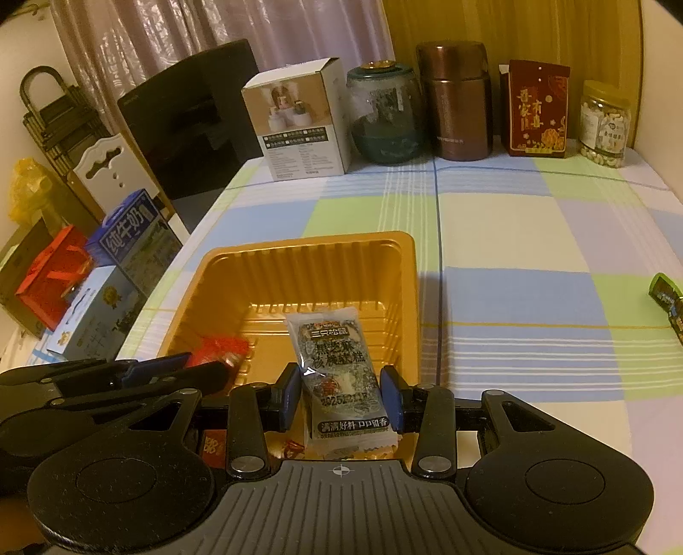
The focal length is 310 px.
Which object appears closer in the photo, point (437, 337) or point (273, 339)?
point (437, 337)

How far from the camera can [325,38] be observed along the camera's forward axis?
101.4 centimetres

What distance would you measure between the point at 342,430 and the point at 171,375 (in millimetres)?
97

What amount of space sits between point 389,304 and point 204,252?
29.3 cm

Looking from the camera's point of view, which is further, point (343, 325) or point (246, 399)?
point (343, 325)

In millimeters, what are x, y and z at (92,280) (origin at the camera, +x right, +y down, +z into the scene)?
(-636, -42, 648)

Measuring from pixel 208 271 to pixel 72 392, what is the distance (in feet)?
0.642

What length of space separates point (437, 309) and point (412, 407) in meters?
0.208

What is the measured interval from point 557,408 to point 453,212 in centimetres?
26.7

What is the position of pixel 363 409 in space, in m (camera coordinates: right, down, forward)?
(0.011, 0.049, 0.131)

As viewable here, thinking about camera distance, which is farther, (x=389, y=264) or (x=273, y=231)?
(x=273, y=231)

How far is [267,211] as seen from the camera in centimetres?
47.2

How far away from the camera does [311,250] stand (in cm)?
29.3

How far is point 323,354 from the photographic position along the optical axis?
144 millimetres

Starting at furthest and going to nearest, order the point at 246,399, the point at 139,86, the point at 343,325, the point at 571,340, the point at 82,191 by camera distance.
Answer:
the point at 82,191
the point at 139,86
the point at 571,340
the point at 343,325
the point at 246,399

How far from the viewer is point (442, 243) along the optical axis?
345 millimetres

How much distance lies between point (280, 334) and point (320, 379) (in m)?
0.182

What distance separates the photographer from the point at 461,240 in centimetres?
34.0

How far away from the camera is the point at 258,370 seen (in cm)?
28.9

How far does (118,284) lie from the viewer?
66.5 cm

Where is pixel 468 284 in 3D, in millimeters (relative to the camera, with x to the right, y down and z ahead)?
(129, -12, 299)

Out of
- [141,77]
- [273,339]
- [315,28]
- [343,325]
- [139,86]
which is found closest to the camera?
[343,325]

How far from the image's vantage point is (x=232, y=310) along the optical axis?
0.325 m
